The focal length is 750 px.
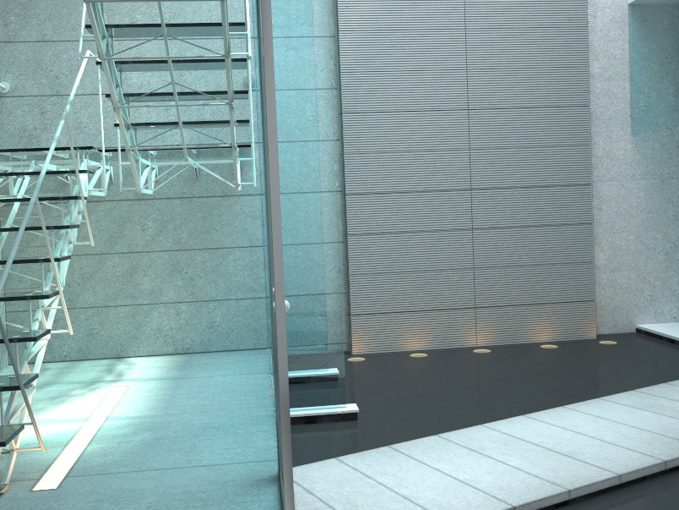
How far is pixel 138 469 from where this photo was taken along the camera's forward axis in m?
3.24

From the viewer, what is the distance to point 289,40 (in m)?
3.94

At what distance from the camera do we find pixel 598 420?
12.0 ft

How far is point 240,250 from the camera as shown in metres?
5.84

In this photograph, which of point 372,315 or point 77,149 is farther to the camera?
point 372,315

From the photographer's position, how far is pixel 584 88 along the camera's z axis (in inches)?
233

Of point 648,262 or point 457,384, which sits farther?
point 648,262

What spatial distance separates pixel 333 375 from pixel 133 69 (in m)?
2.09

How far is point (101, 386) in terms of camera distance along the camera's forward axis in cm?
484

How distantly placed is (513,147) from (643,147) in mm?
1194

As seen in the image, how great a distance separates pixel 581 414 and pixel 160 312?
3.32 m

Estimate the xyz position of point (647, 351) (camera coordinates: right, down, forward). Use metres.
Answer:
(2.25, 0.70, 5.49)

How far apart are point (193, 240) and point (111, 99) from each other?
6.12 ft

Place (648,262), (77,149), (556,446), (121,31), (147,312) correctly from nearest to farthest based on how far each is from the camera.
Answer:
(556,446)
(121,31)
(77,149)
(147,312)
(648,262)

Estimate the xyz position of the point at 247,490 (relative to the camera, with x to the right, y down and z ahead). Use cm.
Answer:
(-36, 92, 294)

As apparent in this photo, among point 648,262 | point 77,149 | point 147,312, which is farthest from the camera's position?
point 648,262

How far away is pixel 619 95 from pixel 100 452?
15.9 feet

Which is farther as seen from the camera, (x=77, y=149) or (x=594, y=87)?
(x=594, y=87)

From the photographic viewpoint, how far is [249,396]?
4435 mm

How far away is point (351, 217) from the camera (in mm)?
5754

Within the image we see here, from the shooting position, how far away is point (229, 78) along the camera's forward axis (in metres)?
4.01

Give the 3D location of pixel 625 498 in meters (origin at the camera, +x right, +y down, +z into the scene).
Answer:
(1.08, 0.92, 2.86)

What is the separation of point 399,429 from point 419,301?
2.10 m
